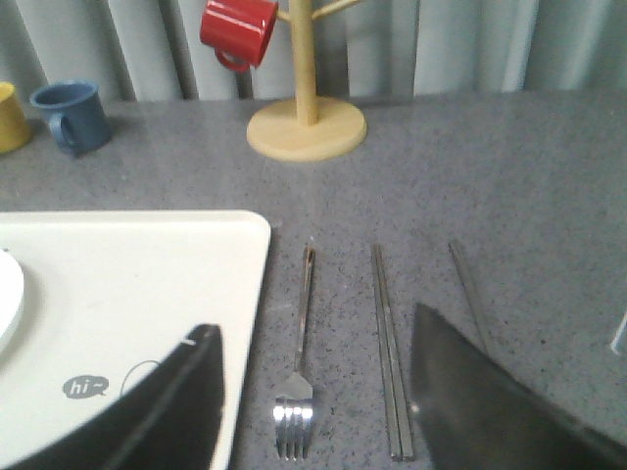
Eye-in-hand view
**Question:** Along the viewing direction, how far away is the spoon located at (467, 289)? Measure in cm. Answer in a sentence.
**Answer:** It's about 38.6 cm away.

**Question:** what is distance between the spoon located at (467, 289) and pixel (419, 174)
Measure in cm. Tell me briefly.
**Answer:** Approximately 16.3 cm.

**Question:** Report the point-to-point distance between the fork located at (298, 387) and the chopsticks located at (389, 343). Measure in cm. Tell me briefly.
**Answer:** Around 7.5 cm.

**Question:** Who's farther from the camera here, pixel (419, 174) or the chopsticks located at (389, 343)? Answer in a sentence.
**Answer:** Pixel (419, 174) is more distant.

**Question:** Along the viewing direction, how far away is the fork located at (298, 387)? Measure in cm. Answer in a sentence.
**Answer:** It's 32.4 cm away.

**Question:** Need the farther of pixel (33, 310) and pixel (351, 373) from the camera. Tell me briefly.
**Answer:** Looks like pixel (33, 310).

